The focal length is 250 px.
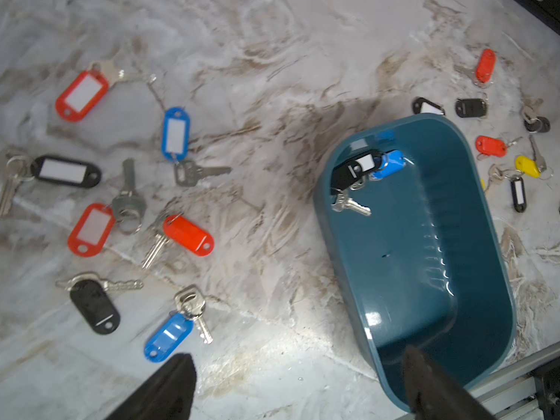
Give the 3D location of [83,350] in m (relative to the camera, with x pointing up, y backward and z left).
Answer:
(-0.113, -0.224, 0.166)

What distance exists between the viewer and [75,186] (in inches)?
9.06

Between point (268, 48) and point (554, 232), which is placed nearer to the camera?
point (268, 48)

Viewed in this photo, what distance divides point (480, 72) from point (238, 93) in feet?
1.060

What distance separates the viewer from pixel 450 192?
263 mm

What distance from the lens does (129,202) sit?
23.7cm

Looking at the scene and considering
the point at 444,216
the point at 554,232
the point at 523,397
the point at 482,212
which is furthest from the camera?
the point at 554,232

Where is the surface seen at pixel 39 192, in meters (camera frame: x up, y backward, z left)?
(0.013, -0.229, 0.199)

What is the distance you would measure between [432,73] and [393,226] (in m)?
0.195

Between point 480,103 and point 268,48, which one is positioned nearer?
point 268,48

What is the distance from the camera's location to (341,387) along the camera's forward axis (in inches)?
10.30

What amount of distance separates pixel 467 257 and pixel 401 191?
100 millimetres

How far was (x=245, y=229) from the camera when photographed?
0.842 feet

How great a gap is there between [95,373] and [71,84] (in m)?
0.233

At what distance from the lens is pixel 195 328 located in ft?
0.790

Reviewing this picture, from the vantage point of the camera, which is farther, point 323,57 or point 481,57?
point 481,57

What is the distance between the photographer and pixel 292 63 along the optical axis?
11.04 inches

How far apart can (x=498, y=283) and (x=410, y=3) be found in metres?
0.329

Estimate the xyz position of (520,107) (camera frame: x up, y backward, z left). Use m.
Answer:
(0.137, -0.342, -0.347)

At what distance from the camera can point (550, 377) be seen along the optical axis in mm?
304

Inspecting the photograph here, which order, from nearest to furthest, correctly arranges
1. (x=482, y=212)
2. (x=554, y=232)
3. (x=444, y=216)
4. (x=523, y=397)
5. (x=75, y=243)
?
(x=75, y=243) < (x=482, y=212) < (x=444, y=216) < (x=523, y=397) < (x=554, y=232)

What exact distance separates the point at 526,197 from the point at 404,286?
0.234 m

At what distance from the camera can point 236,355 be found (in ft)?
0.805
